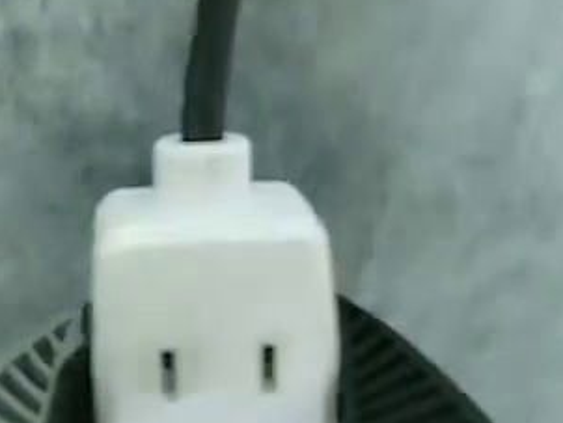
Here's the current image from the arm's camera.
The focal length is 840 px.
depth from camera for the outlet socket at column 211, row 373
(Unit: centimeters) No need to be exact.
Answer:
About 11 cm from the camera.
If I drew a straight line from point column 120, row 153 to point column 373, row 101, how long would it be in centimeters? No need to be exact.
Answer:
~5 cm
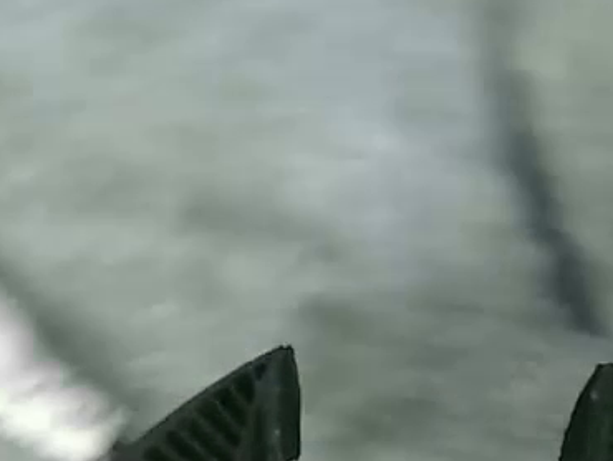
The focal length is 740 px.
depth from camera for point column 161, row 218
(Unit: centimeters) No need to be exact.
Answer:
About 13 cm from the camera.
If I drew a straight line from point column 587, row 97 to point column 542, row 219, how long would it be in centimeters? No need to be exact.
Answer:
~2 cm
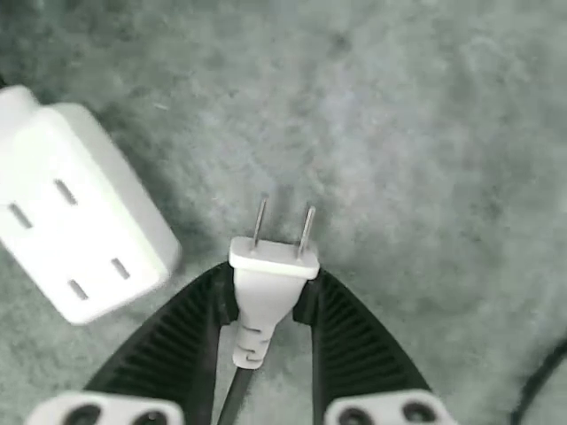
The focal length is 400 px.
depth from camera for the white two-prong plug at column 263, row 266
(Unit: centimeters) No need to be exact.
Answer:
About 11 cm from the camera.
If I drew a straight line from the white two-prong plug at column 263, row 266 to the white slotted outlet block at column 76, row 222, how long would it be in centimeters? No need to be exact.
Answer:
~5 cm
